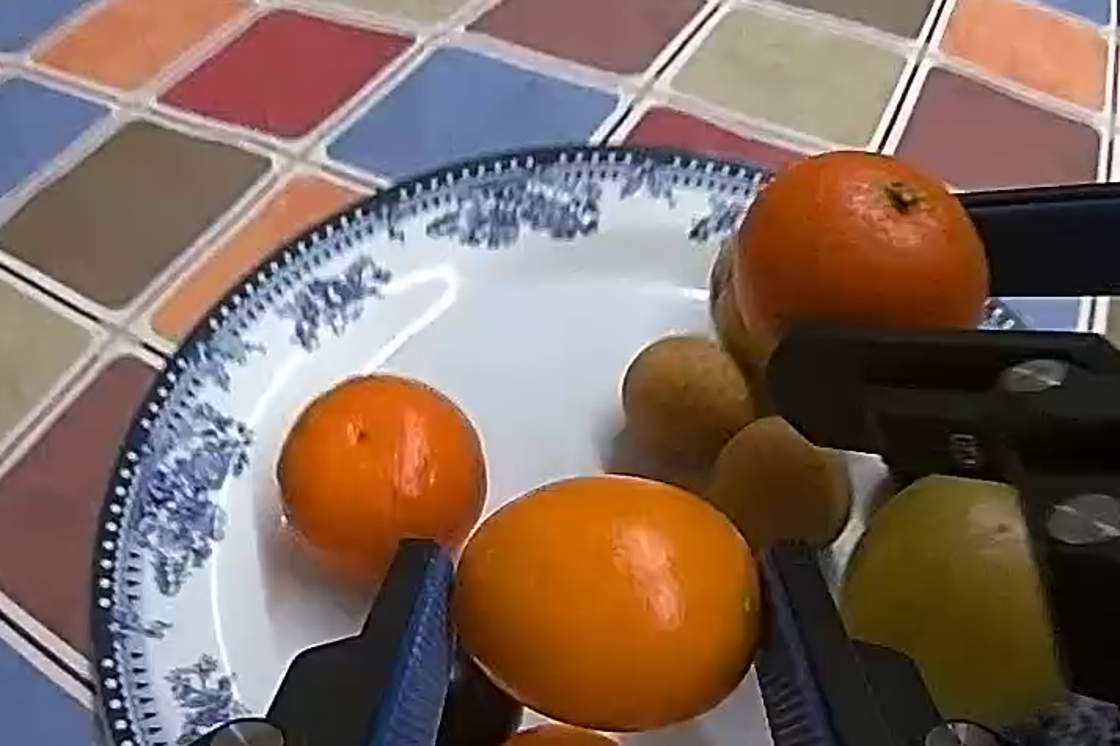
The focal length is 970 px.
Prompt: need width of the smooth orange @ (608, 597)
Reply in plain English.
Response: Just about 3.4 cm.

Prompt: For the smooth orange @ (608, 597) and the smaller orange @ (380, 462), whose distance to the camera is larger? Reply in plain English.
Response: The smaller orange, it's more distant.

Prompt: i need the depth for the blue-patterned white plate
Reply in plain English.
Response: Roughly 23.7 cm.

